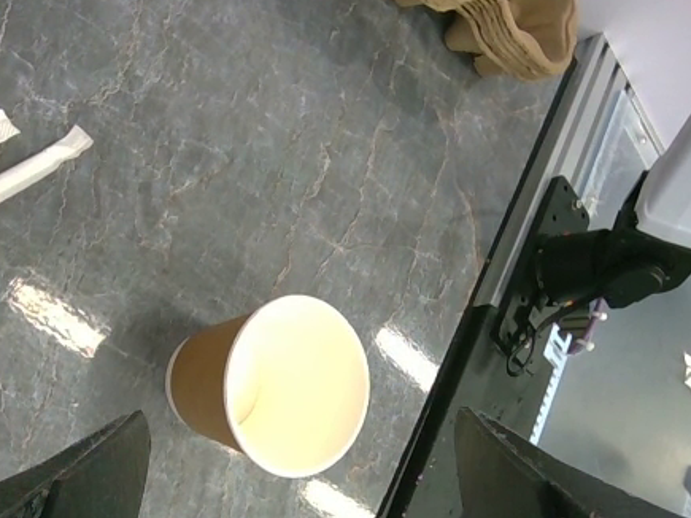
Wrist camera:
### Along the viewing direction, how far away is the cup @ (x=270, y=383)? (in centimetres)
38.3

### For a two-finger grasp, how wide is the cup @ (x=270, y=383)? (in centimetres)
10.1

